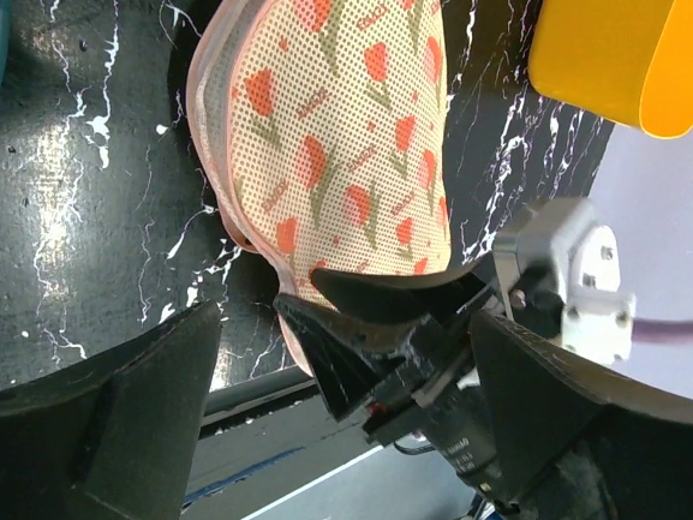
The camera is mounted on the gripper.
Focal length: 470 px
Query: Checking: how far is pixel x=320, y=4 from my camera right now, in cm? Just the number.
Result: 22.8
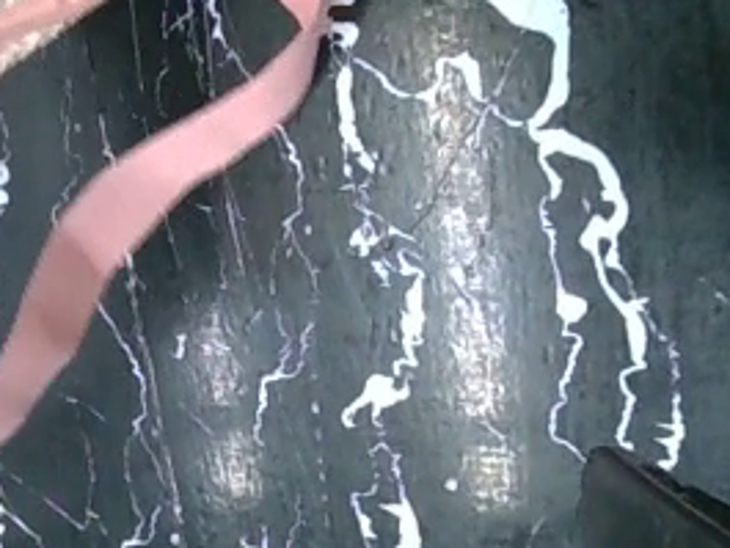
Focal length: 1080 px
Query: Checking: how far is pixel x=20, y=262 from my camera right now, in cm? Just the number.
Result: 32.6
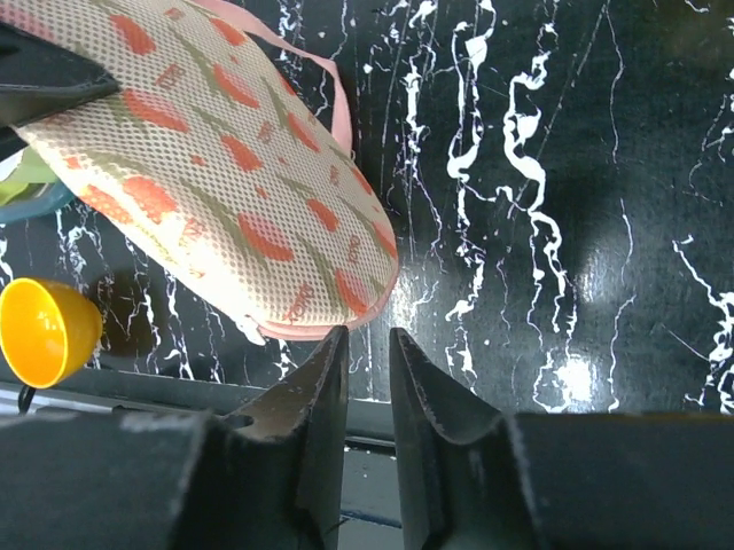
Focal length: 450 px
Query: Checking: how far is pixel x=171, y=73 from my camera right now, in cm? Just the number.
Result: 21.4
